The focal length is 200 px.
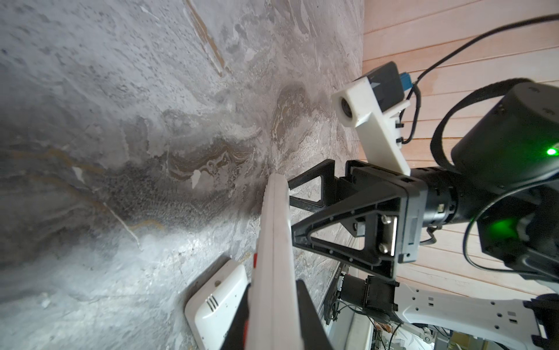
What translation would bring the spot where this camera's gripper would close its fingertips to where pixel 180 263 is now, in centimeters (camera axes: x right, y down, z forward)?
(-6.5, 0.4, 4.5)

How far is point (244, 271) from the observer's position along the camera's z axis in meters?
0.173

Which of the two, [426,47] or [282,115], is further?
[426,47]

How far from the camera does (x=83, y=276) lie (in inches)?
3.77

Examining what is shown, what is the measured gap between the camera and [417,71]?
581mm

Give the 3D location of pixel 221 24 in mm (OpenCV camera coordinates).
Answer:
(-40, -113, 152)

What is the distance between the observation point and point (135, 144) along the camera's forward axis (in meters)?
0.110

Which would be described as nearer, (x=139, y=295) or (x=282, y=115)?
(x=139, y=295)

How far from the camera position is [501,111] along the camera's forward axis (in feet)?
0.466

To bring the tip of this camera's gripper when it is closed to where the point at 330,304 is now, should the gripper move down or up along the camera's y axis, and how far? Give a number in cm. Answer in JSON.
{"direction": "down", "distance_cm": 22.3}

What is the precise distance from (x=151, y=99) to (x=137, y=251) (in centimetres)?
8.3

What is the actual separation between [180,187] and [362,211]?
127 millimetres

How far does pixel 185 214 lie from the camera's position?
139mm

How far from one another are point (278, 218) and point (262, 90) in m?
0.136

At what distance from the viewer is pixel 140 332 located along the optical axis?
120 mm

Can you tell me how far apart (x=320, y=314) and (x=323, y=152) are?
334 mm

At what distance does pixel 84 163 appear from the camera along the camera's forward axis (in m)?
0.093

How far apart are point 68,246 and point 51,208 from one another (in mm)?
18

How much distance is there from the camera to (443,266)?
0.675 m

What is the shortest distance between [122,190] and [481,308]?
542 mm

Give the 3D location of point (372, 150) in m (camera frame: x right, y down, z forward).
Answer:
(0.091, -0.026, 0.180)

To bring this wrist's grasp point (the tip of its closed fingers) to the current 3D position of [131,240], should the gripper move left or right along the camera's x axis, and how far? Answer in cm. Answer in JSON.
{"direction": "left", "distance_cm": 8.0}

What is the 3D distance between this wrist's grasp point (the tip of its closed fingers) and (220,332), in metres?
0.094

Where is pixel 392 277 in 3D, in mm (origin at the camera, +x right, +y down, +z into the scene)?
(88, 67, 144)

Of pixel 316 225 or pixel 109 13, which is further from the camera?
pixel 316 225

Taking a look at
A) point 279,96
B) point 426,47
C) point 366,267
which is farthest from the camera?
point 426,47

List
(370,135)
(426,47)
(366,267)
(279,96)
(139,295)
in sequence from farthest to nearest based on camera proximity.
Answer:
(426,47)
(279,96)
(370,135)
(366,267)
(139,295)
